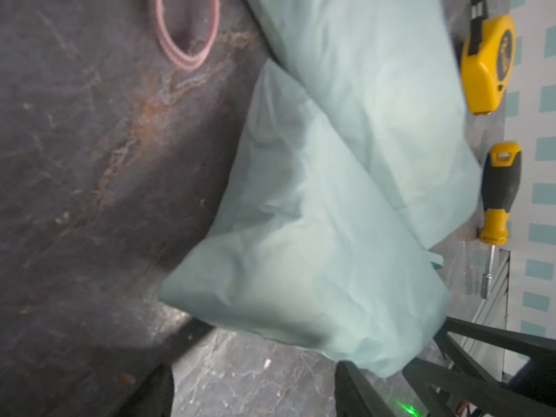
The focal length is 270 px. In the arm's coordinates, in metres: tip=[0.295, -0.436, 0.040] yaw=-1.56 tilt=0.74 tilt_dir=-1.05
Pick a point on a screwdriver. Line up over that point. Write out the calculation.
Screwdriver: at (502, 159)
Spot straight below the gripper: (217, 352)
Error right in the image ≈ 0.331 m
Error up in the image ≈ 0.093 m
Image right, in the arm's axes = (cos(yaw), sin(yaw)) = (cos(-1.56), sin(-1.56)) = (0.011, -1.000)
Image up, in the arm's axes = (-sin(yaw), cos(yaw)) = (1.000, 0.011)
Move = error right * image right + error up * image up = 0.331 * (0.011, -1.000) + 0.093 * (1.000, 0.011) = (0.097, -0.330) m
Goal = tip + move = (0.295, -0.436) + (0.097, -0.330) = (0.392, -0.766) m
Distance to move = sqrt(0.097^2 + (-0.330)^2) = 0.344 m
Already lined up (within 0.02 m)? 0.344 >= 0.02, so no
